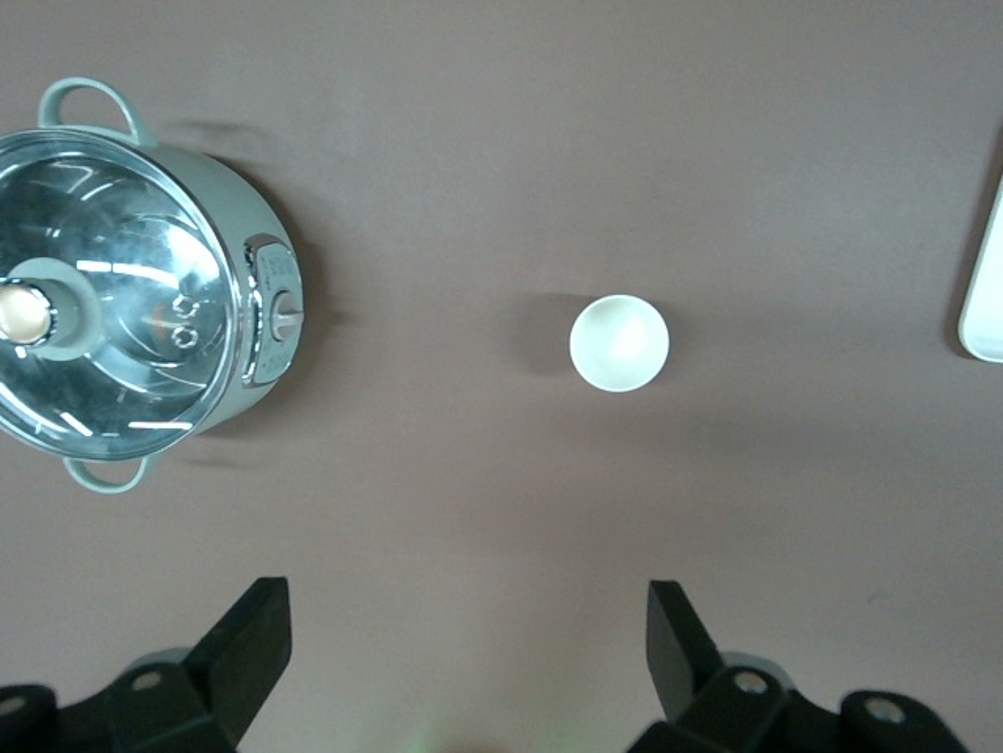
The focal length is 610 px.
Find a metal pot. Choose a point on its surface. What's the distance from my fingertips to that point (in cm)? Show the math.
Where the fingertips would meet: pixel (468, 613), depth ≈ 16.4 cm
Metal pot: pixel (151, 286), depth ≈ 51.2 cm
Forward = object depth - fingertip depth = 51.2 - 16.4 = 34.8 cm
Right of the fingertips ≈ -29.1 cm
Down from the fingertips ≈ -14.4 cm
Straight-line distance = √(forward² + right² + down²) = √(34.8² + (-29.1)² + (-14.4)²) = 47.6 cm
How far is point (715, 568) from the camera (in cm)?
60.9
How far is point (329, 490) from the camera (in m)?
0.611
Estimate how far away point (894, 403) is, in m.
0.561
